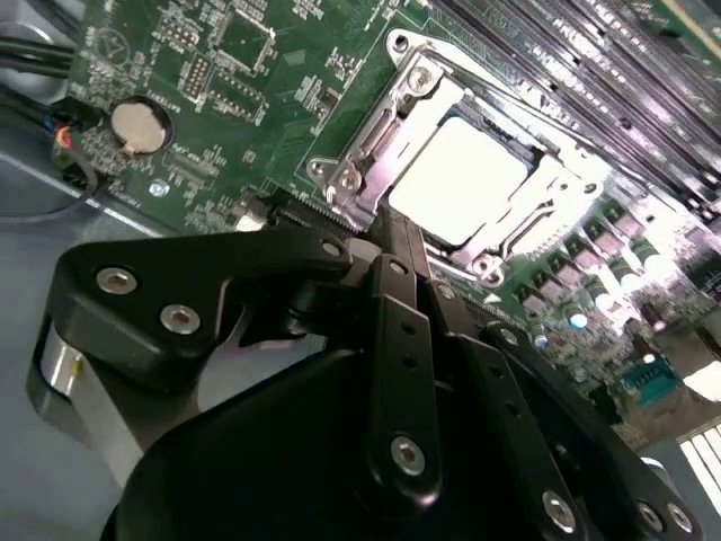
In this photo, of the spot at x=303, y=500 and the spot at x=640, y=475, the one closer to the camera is the spot at x=303, y=500.
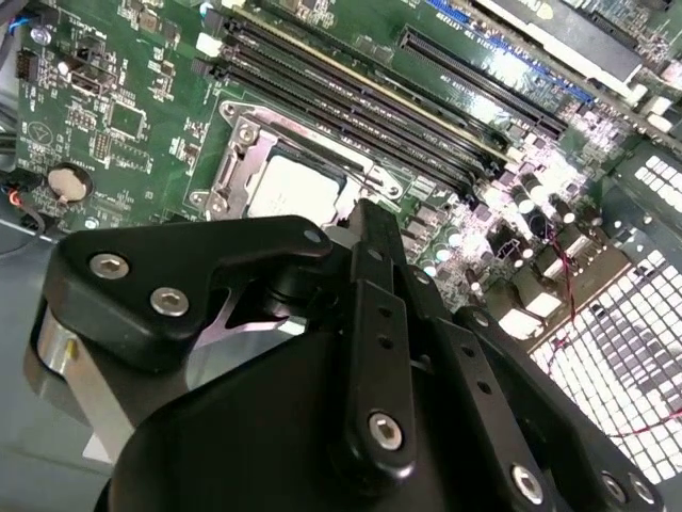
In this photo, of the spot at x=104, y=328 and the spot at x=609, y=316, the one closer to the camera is the spot at x=104, y=328.
